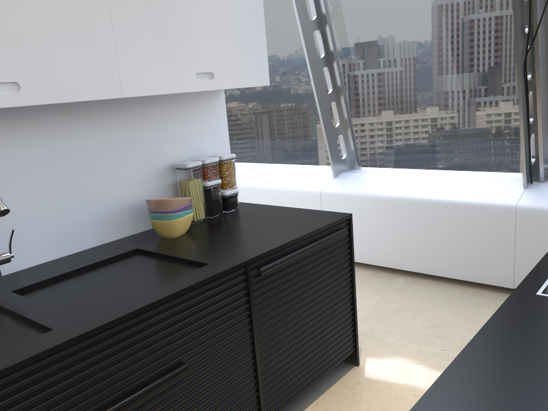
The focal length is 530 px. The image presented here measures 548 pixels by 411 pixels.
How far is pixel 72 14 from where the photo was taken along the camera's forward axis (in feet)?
6.37

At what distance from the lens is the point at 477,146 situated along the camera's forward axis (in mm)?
3947

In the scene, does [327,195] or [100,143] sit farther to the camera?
[327,195]

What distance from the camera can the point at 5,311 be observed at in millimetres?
1804

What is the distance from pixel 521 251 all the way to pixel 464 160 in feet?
2.97

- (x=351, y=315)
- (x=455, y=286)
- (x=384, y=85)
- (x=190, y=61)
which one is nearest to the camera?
(x=190, y=61)

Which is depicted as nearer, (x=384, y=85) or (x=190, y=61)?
(x=190, y=61)

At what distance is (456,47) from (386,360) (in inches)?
86.9

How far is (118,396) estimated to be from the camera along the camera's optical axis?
1665mm

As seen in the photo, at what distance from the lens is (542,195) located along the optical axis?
11.3 ft

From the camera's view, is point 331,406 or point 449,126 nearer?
point 331,406

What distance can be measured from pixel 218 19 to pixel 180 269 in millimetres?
1213

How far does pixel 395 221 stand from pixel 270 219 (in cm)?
163

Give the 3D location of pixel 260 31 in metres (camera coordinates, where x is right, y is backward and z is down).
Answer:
(-0.07, -2.74, -0.90)

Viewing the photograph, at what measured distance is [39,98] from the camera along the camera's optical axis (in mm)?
1870

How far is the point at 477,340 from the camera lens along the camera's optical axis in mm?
1315

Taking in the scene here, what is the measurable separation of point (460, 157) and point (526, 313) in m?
2.82

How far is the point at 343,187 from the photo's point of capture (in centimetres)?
434

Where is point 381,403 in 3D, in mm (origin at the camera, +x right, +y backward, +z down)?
(515, -2506, 949)

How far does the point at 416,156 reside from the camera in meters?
4.31

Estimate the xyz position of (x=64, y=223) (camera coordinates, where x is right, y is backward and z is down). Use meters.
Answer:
(-0.94, -2.34, 0.08)

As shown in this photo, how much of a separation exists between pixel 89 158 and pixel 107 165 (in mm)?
97

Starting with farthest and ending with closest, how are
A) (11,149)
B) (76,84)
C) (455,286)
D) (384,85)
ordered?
(384,85) → (455,286) → (11,149) → (76,84)
